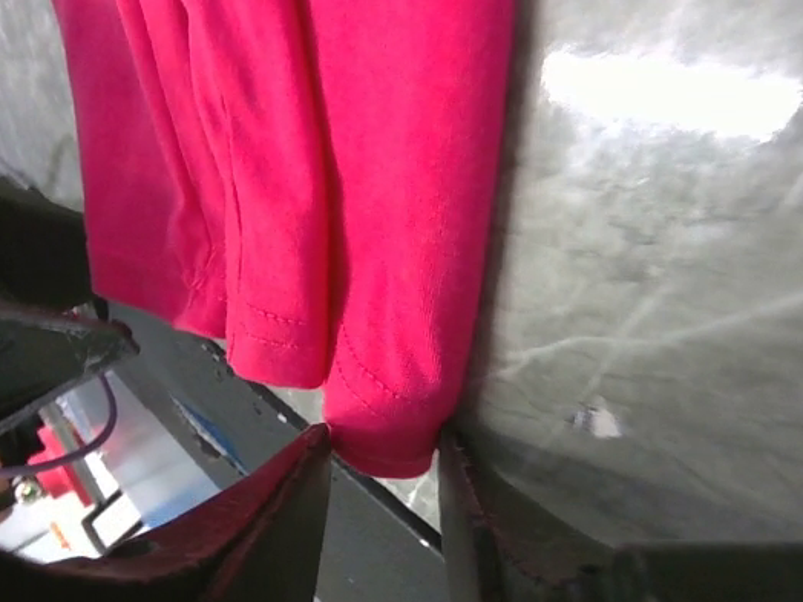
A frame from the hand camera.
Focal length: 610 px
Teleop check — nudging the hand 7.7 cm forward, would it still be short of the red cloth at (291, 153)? no
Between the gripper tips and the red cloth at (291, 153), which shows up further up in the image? the red cloth at (291, 153)
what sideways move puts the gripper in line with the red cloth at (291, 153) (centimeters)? 1.8 cm left
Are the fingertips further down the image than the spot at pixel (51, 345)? yes
